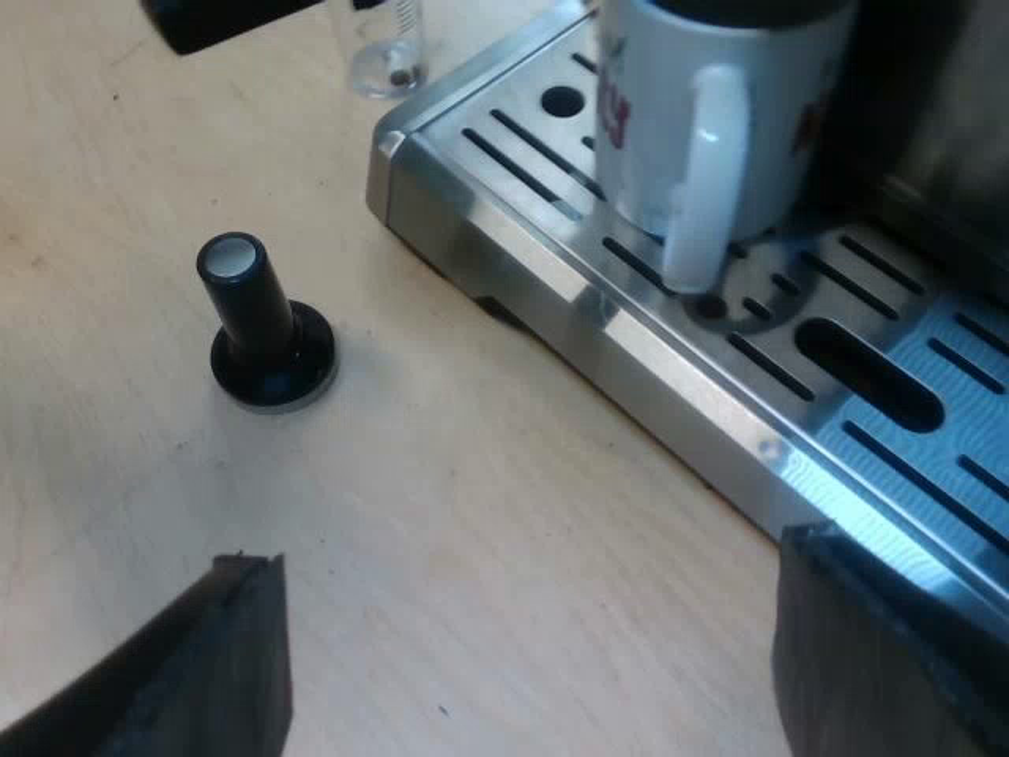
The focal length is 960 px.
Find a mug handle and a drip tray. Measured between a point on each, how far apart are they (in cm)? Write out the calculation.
Mug handle: pixel (699, 237), depth ≈ 29.5 cm
Drip tray: pixel (828, 387), depth ≈ 32.7 cm
Gap across the image ≈ 6.7 cm
Depth gap = 32.7 - 29.5 = 3.2 cm
Straight-line distance = sqrt(gap across the image^2 + depth gap^2) = sqrt(6.7^2 + 3.2^2) = 7.4 cm
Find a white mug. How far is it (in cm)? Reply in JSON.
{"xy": [716, 87], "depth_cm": 28.8}
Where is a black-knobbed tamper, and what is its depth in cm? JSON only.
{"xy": [275, 361], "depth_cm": 38.5}
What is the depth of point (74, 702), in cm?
7.9
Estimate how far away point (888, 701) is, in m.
0.087
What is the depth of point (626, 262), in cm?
35.8
